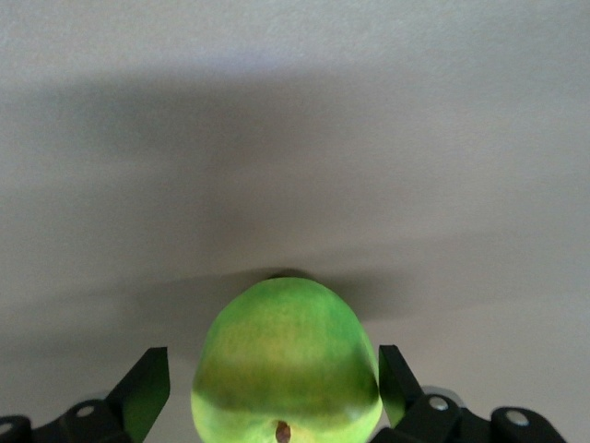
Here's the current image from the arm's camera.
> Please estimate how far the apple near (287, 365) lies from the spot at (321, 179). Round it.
Approximately 8 cm
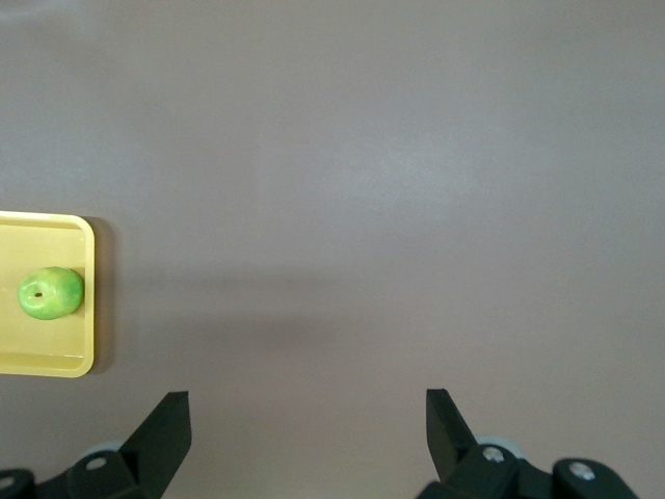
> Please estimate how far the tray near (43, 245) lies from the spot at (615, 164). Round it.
Approximately 93 cm
